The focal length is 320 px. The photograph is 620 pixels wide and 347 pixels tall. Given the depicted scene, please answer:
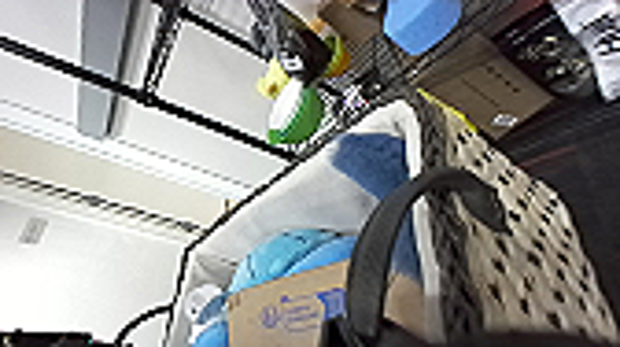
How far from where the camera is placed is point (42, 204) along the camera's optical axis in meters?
2.329

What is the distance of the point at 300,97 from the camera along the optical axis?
0.795 meters

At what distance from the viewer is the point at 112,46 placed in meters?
1.035

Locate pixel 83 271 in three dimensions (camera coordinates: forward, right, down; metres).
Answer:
(2.353, -1.597, 0.695)

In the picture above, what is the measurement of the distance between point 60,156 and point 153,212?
77.1 centimetres

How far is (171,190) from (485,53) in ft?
8.647

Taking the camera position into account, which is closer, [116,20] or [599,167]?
[599,167]

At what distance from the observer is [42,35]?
1054mm

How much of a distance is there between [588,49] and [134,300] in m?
2.834

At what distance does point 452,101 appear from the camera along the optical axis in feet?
2.355

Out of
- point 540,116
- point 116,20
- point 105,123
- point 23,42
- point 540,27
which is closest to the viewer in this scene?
point 540,27

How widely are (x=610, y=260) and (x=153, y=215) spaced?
2783mm

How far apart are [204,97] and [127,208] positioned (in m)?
1.779

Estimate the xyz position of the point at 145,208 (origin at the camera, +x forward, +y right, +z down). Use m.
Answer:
(2.665, -1.284, 0.265)

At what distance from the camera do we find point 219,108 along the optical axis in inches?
52.47

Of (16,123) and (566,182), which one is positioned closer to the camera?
(566,182)

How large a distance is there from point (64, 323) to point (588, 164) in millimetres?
2901

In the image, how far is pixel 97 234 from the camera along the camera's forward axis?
248.1cm

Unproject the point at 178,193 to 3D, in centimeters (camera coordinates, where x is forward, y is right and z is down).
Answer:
(282.3, -106.7, 15.1)

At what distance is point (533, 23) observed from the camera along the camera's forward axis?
0.532 meters

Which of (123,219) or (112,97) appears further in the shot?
(123,219)

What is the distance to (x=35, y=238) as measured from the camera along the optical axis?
7.476ft

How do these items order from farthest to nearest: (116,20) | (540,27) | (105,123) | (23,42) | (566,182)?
(105,123), (23,42), (116,20), (566,182), (540,27)
